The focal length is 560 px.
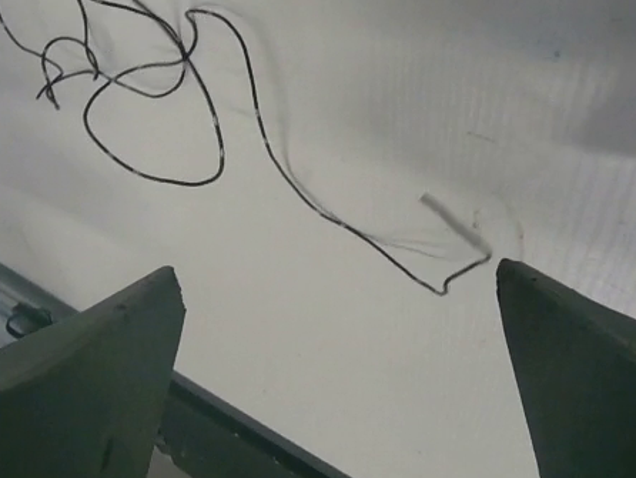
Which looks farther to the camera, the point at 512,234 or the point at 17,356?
the point at 512,234

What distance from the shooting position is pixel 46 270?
0.50 m

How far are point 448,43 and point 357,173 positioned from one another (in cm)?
6.8

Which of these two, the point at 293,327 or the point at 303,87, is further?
the point at 293,327

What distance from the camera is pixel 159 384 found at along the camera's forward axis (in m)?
0.13

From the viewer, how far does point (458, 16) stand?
0.536ft

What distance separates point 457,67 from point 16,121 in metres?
0.32

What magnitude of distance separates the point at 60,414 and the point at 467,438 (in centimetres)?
23.2

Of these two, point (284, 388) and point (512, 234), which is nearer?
point (512, 234)

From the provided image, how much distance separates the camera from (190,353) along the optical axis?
0.41 meters

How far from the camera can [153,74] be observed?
263 mm

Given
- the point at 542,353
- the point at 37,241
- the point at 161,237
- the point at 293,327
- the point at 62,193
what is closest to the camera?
the point at 542,353

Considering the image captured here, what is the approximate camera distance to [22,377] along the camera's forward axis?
81mm

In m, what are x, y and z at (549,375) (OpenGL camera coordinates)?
(0.048, -0.028, -0.113)

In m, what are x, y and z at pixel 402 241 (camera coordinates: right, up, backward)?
(0.035, -0.001, -0.229)

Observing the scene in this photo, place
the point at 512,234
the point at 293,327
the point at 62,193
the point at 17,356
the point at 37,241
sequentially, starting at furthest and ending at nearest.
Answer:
the point at 37,241
the point at 62,193
the point at 293,327
the point at 512,234
the point at 17,356

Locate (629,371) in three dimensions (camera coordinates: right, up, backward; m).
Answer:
(0.046, -0.020, -0.081)

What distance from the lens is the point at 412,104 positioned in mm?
190

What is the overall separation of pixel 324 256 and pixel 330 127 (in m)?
0.07

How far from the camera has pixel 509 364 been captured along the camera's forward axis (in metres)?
0.23

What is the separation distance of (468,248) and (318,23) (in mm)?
100

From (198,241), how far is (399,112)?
166 millimetres

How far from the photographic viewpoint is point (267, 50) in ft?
0.70
